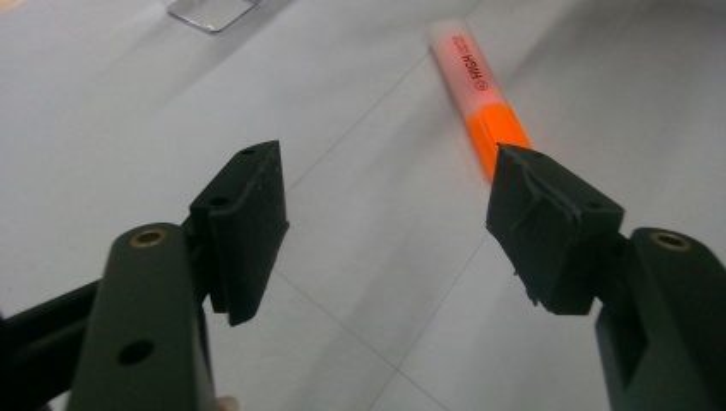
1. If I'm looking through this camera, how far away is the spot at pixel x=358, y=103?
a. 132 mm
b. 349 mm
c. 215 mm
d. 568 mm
c
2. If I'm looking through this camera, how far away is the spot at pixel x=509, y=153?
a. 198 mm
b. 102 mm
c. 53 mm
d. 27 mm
b
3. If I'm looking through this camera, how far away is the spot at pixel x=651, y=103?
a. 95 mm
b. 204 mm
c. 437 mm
b
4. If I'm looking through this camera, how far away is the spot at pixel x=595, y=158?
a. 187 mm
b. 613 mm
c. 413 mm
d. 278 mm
a
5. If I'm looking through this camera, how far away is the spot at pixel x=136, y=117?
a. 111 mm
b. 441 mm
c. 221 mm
c
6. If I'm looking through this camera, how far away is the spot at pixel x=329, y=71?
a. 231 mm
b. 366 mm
a
